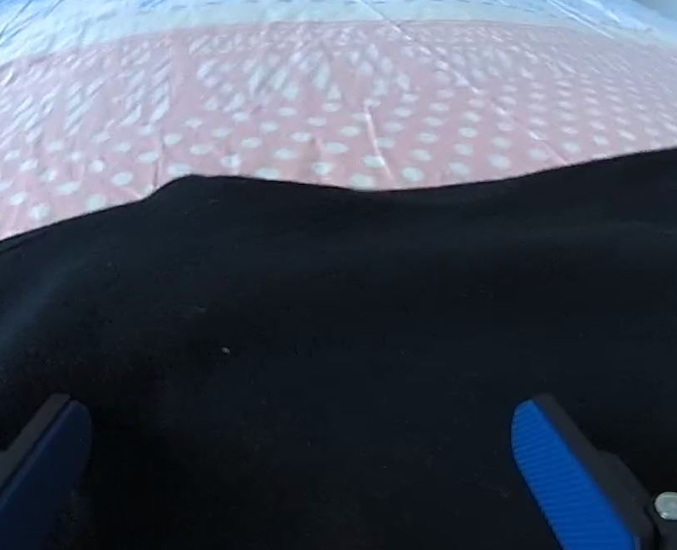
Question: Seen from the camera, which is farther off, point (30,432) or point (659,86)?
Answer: point (659,86)

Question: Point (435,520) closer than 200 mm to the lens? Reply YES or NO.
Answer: YES

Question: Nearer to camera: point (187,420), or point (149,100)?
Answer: point (187,420)

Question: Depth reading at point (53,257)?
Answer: 134 mm

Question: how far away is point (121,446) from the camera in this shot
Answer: 103 mm

